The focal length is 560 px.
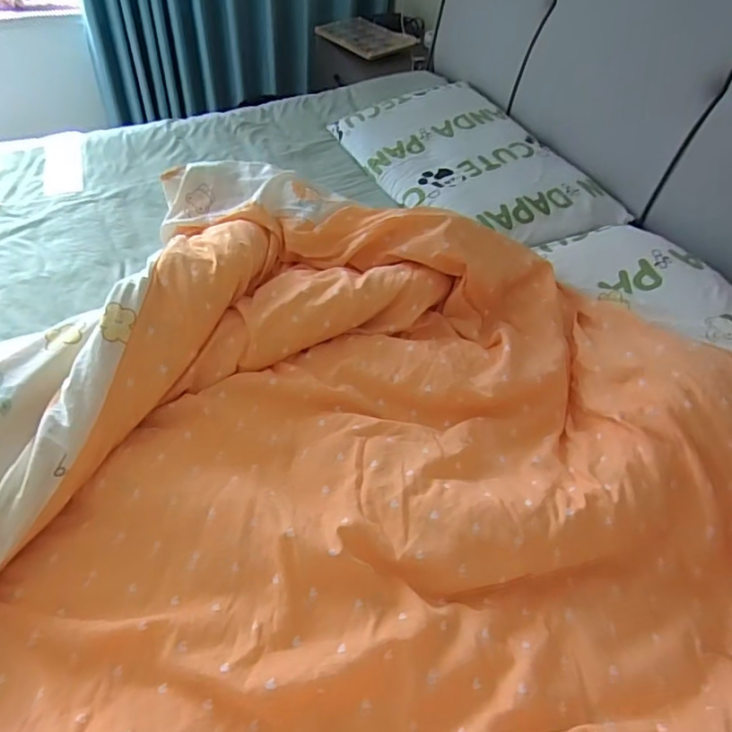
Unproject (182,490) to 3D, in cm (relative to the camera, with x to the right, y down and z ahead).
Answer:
(-22.7, 15.4, 69.1)

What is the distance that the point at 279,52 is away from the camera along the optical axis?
2.030 metres

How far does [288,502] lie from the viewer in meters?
0.689

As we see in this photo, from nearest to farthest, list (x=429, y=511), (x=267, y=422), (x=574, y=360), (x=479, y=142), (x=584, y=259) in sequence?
(x=429, y=511)
(x=267, y=422)
(x=574, y=360)
(x=584, y=259)
(x=479, y=142)

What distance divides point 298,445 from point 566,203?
774 mm

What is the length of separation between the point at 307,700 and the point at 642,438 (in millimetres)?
528

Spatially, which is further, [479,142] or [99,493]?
[479,142]

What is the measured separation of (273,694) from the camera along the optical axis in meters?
0.569

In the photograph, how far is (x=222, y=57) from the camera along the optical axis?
195.1 centimetres

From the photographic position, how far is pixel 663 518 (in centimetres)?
71.5

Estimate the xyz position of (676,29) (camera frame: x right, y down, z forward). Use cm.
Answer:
(58.2, -63.1, 104.7)

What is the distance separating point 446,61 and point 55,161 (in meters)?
1.051

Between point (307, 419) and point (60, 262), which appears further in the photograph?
point (60, 262)

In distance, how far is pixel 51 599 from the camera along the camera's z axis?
645mm

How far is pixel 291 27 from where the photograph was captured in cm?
200.2

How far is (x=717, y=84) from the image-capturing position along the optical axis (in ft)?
3.244

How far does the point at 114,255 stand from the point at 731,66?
1165mm

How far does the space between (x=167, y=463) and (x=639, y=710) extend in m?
0.621

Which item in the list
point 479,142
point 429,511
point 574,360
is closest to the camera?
point 429,511

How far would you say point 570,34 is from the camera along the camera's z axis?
1.226 meters

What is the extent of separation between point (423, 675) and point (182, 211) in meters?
0.842

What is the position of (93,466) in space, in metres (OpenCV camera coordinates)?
(-0.342, 0.127, 0.702)
